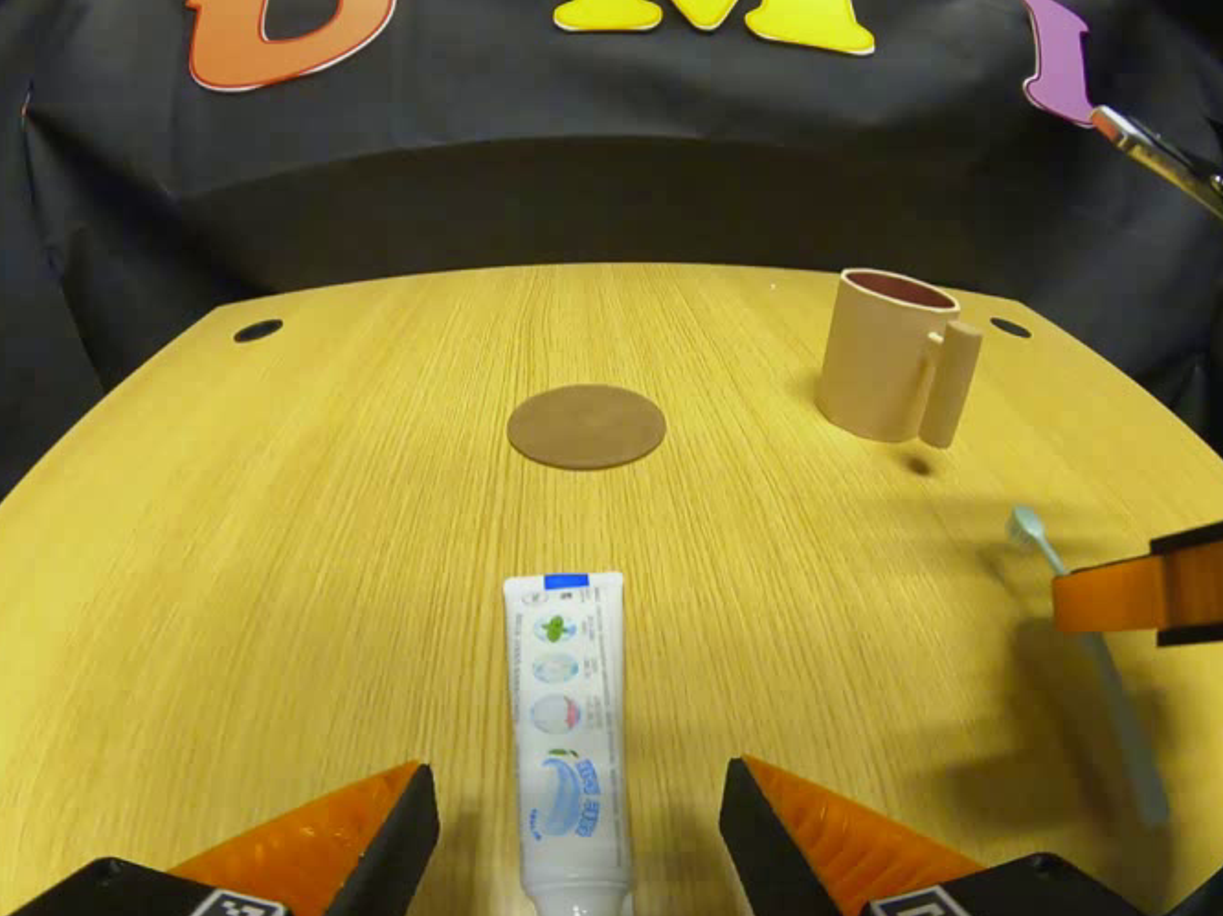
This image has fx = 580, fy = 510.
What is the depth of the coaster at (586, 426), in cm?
30.8
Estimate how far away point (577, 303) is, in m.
0.445
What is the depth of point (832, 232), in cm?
50.4
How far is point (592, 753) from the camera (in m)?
0.156
